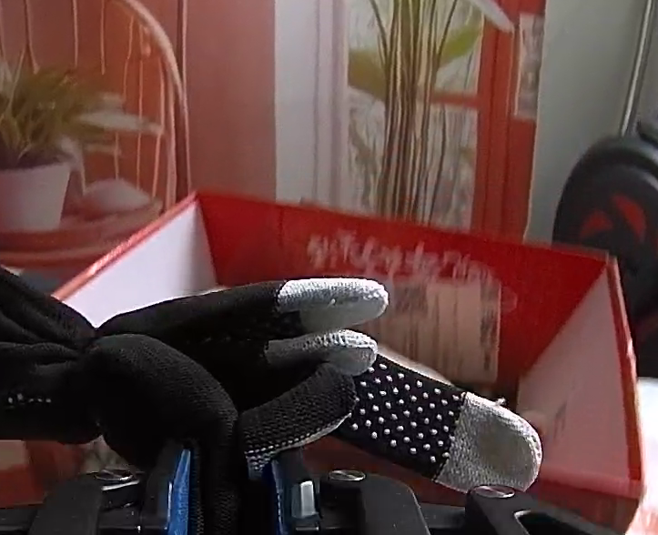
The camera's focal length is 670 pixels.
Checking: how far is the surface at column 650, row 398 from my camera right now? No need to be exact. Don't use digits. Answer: fifty-two centimetres
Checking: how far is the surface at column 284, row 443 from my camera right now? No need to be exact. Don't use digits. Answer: thirteen centimetres
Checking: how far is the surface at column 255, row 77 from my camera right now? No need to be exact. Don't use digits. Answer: eighty-one centimetres
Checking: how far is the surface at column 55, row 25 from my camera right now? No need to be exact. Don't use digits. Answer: seventy-one centimetres
